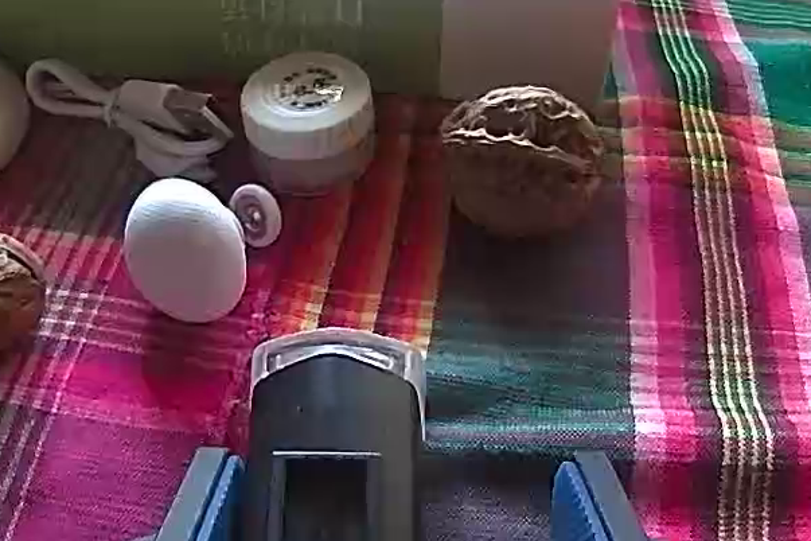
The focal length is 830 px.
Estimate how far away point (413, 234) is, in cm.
16.4
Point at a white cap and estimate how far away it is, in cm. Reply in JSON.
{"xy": [305, 105], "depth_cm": 16.3}
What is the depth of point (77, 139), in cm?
18.5
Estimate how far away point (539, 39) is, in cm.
17.4
